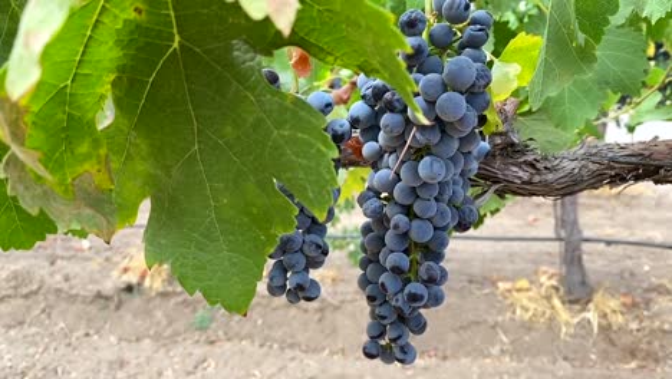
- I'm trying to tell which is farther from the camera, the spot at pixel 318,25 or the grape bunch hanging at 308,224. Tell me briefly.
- The grape bunch hanging at 308,224 is further away.
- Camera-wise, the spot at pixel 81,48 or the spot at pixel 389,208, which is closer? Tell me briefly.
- Going with the spot at pixel 81,48.
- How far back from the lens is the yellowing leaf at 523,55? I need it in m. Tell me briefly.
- It's about 0.745 m away.
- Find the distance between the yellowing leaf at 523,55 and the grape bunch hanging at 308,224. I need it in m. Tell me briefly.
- About 0.170 m apart.
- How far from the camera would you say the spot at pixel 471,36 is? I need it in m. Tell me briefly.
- I'd say 0.651 m.
